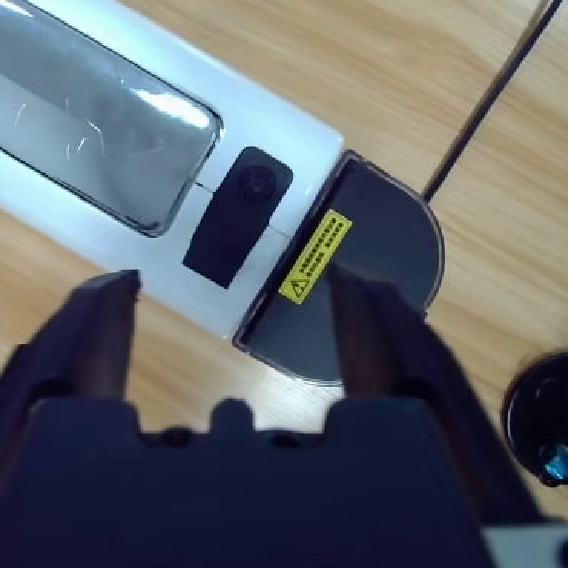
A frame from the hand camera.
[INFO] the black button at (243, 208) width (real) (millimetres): 21
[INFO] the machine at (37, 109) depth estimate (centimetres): 16.1
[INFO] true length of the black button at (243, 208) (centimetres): 4.7
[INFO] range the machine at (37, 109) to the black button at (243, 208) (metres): 0.081
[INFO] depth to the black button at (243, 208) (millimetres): 159
